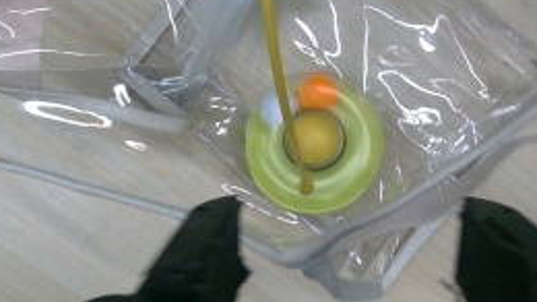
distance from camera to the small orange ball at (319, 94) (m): 0.28
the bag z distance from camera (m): 0.30
